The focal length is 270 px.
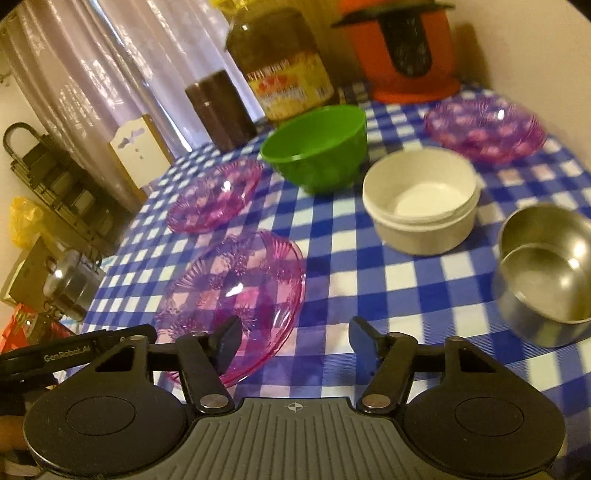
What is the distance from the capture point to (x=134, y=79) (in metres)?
1.205

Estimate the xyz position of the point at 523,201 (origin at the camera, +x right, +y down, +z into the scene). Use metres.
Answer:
(0.247, -0.058, 0.217)

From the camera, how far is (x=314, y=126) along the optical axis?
386 millimetres

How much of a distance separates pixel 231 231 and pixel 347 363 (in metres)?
0.261

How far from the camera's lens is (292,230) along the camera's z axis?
0.336 metres

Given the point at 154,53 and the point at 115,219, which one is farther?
the point at 115,219

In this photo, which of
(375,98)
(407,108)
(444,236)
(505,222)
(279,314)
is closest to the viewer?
(505,222)

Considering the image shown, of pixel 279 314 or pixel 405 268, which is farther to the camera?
pixel 279 314

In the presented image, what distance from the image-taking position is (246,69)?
0.445 m

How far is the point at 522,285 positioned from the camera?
171 millimetres

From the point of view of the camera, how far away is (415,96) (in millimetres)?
423

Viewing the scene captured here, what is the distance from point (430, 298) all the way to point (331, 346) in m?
0.092

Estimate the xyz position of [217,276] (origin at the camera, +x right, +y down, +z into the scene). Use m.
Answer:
(-0.093, 0.025, 0.326)

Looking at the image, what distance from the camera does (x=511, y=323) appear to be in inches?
6.08

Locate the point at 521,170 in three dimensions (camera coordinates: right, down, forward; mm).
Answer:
(280, -105, 241)

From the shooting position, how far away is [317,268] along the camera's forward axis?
0.282 meters

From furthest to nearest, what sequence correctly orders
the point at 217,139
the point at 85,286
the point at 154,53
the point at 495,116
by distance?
the point at 154,53, the point at 85,286, the point at 217,139, the point at 495,116

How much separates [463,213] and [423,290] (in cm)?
7.4

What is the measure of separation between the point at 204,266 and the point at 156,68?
1570mm

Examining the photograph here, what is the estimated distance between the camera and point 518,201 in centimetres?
22.1

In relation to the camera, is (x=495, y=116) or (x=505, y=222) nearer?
(x=505, y=222)

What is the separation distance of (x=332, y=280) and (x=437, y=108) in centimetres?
29.9

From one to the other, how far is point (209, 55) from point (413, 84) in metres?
1.312
